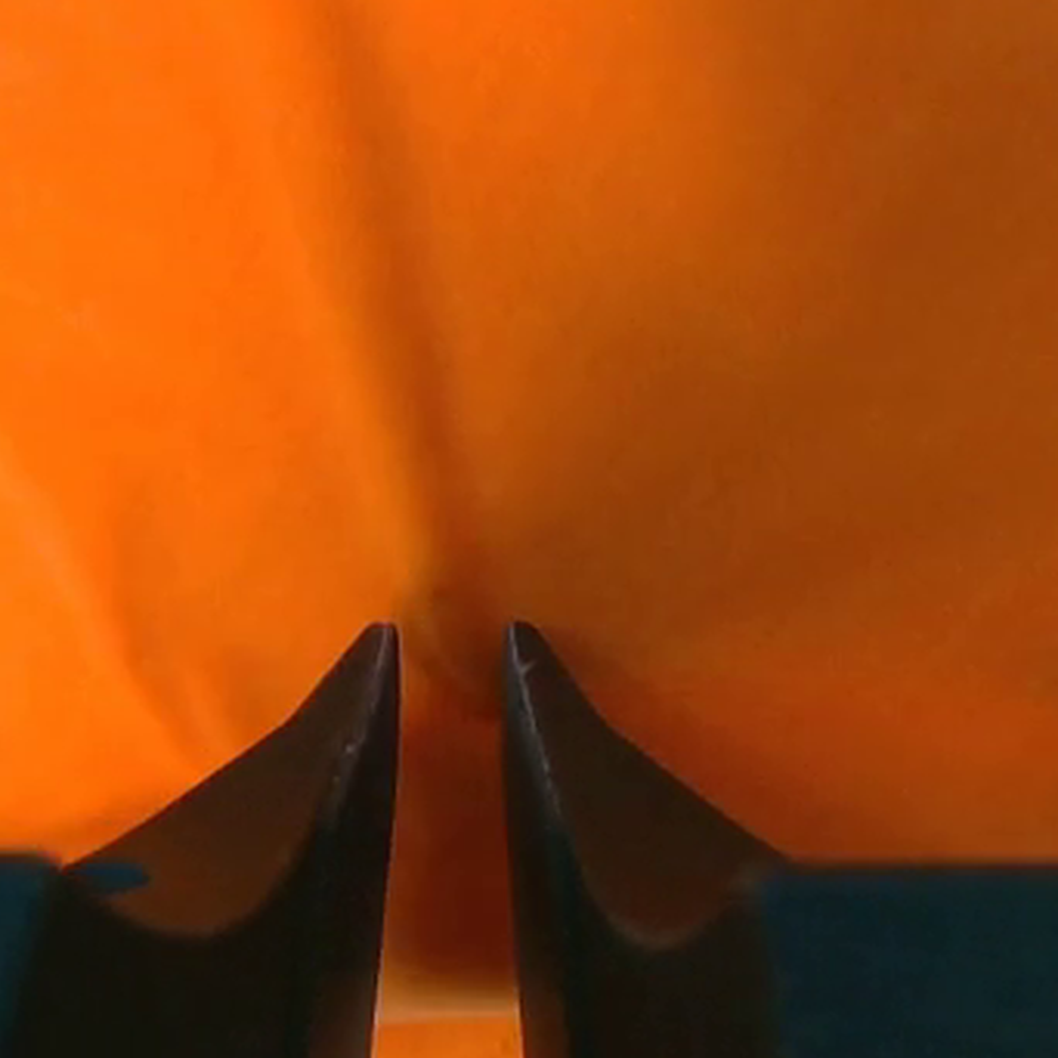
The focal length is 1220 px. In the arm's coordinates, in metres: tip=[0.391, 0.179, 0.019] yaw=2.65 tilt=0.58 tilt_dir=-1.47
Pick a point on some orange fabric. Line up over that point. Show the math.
Orange fabric: pixel (799, 218)
Where the gripper would land: (451, 643)
Offset right in the picture ≈ 0.036 m
Offset up in the picture ≈ 0.055 m
Picture right, in the arm's axes = (cos(yaw), sin(yaw)) = (cos(2.65), sin(2.65)) = (-0.882, 0.472)
Picture up, in the arm's axes = (-sin(yaw), cos(yaw)) = (-0.472, -0.882)
Move = offset right * picture right + offset up * picture up = 0.036 * (-0.882, 0.472) + 0.055 * (-0.472, -0.882) = (-0.058, -0.032) m
Target = tip + move = (0.391, 0.179) + (-0.058, -0.032) = (0.333, 0.147) m
Distance to move = sqrt((-0.058)^2 + (-0.032)^2) = 0.066 m
Lined up already (within 0.02 m)? 0.066 >= 0.02, so no
